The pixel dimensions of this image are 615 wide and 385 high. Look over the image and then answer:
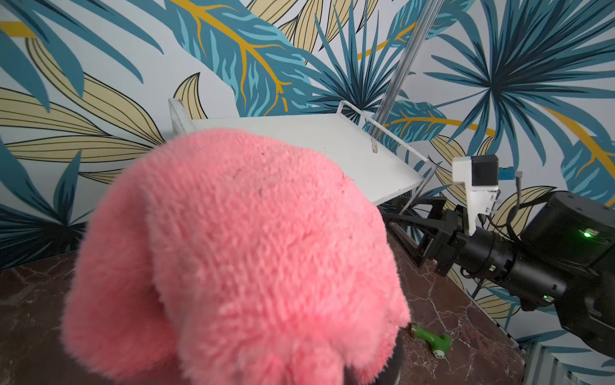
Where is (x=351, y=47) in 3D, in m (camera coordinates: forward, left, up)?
(0.574, -0.118, 0.361)

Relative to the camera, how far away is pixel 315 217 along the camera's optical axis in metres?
0.065

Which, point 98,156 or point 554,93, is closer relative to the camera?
point 98,156

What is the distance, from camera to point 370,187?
0.273 m

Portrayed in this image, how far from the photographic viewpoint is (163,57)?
14.24 inches

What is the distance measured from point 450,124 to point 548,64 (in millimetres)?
217

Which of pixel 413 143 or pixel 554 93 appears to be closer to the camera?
pixel 554 93

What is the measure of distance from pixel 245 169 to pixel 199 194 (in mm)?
16

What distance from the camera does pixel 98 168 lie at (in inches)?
15.80

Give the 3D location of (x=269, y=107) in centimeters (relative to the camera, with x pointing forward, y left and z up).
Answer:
(54.2, 9.4, 19.7)

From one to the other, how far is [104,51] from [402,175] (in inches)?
18.57

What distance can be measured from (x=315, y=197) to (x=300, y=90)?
0.553 meters

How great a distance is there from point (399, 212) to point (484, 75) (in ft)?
1.617

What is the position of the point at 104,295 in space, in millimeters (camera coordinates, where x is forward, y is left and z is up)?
(67, 63, -30)

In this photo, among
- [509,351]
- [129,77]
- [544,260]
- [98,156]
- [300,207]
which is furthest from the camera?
[509,351]

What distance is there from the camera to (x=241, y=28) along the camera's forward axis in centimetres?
40.4

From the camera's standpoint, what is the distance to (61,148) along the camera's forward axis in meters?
0.354

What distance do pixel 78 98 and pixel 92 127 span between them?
46mm

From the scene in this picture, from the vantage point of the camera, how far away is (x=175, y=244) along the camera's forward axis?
5.9 centimetres

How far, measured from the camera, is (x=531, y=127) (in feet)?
1.703

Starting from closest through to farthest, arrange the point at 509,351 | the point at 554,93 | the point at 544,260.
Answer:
the point at 544,260 < the point at 554,93 < the point at 509,351

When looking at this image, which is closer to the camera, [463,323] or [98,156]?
[98,156]

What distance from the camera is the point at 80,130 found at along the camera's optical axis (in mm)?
354
